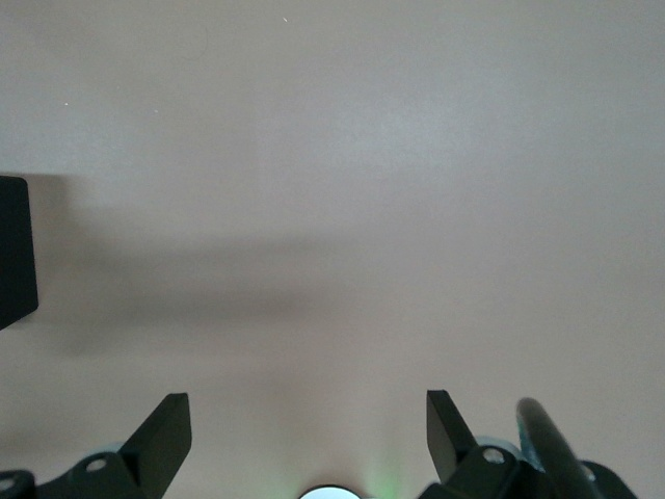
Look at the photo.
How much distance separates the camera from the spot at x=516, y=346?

The camera is 669 mm from the spot at x=516, y=346.

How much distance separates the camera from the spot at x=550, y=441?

The camera is 158 mm from the spot at x=550, y=441.

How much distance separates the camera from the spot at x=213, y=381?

The camera is 694 mm from the spot at x=213, y=381.

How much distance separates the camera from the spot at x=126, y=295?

The camera is 671 mm from the spot at x=126, y=295.

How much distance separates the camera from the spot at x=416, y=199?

The camera is 630 mm from the spot at x=416, y=199.

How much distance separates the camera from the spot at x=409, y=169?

The camera is 623 mm from the spot at x=409, y=169.

